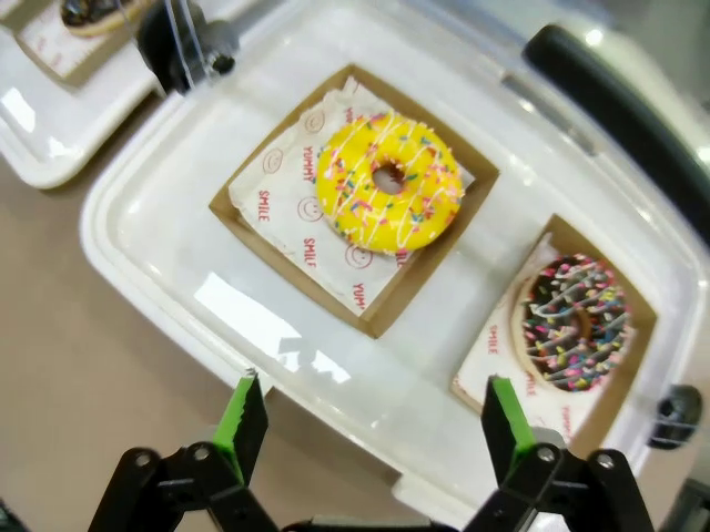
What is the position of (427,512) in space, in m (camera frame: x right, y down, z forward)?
(0.043, 0.153, 0.225)

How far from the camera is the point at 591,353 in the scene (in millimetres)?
236

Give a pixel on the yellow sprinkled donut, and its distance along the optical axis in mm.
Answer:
(388, 185), 266 mm

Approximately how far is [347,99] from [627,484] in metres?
0.272

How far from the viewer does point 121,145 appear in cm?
26.2

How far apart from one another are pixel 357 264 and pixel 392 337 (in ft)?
0.175

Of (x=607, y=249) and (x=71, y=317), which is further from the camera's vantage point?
(x=607, y=249)

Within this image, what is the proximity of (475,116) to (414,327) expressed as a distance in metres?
0.174

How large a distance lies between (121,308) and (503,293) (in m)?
0.269

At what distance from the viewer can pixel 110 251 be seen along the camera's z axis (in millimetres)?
227

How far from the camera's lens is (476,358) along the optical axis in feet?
0.866

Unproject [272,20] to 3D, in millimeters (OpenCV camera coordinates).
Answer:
(-71, -204, 273)

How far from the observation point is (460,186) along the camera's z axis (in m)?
0.251

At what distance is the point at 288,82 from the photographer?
0.281 metres

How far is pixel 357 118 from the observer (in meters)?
0.252

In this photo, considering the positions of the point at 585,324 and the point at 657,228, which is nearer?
the point at 585,324

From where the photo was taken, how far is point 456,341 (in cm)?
26.6

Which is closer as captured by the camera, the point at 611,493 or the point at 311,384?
the point at 611,493
